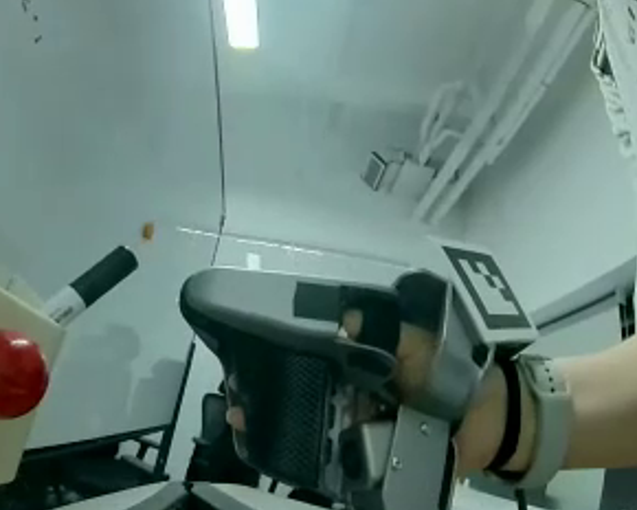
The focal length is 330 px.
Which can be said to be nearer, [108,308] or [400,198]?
[108,308]

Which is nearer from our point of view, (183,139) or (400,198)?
(183,139)

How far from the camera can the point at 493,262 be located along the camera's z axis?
0.700 ft

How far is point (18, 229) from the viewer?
7.75 inches

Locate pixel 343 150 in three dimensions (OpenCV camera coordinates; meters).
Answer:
(0.264, -0.993, 3.348)

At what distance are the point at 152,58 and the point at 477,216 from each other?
10.532 feet

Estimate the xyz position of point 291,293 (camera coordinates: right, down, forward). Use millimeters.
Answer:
(-13, 18, 161)

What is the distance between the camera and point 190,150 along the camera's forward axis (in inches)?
28.24

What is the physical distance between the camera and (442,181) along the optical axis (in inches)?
114.62

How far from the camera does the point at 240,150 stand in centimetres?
309.0

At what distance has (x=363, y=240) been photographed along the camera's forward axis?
3125 millimetres

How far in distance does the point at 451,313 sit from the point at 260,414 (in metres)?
0.113

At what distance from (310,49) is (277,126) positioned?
0.758m

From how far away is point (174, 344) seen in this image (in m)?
0.892

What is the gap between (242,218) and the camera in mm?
3005

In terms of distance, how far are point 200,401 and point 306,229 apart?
5.681 feet

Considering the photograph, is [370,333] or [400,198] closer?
[370,333]

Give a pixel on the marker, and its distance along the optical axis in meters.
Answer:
(95, 278), 0.140 meters
